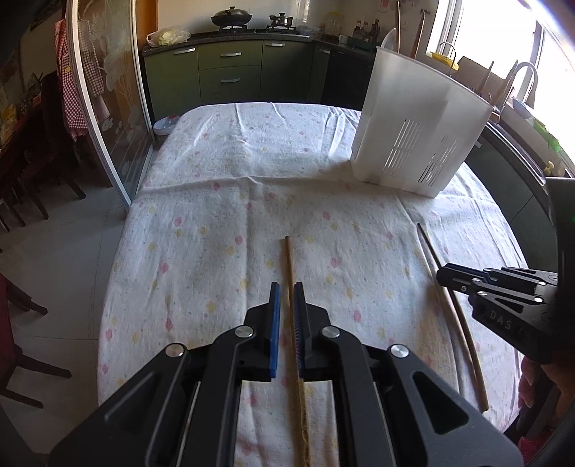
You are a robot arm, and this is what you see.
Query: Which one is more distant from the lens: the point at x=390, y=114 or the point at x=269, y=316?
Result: point at x=390, y=114
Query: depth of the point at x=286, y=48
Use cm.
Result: 122.0
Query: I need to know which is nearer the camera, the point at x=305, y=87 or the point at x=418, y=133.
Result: point at x=418, y=133
